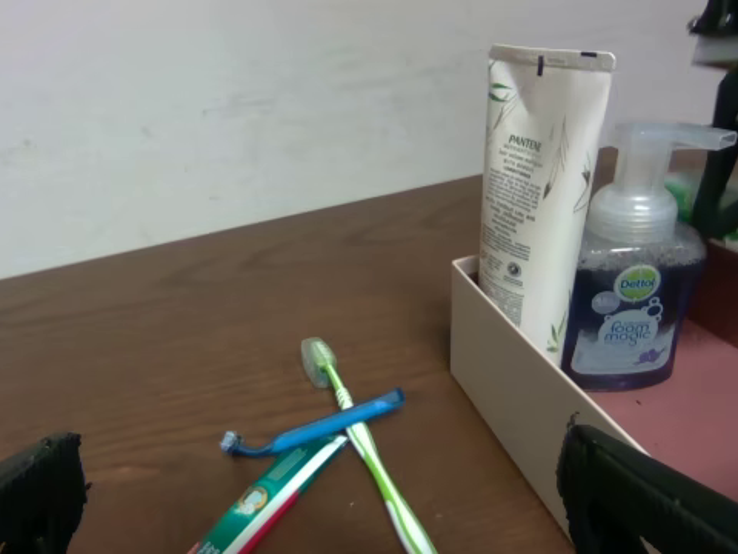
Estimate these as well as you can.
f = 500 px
pointing at the tube at x=548, y=83: required horizontal and vertical move
Measure in millimeters.
Answer:
Approximately 107 millimetres right and 52 millimetres up.
how far is the toothbrush at x=332, y=423 away from the gripper tips
Measure in millimeters.
Answer:
That's about 225 millimetres.
how far do I still have to push forward to be even with the bottle at x=640, y=262
Measure in millimeters.
Answer:
It's 180 millimetres.
Would the gripper have to move left or right to meet the bottle at x=640, y=262?
Answer:
Right for the bottle at x=640, y=262.
What's the approach-axis offset to the tube at x=548, y=83 from the fingertips? Measure in millimeters.
Answer:
Looks like 169 millimetres.
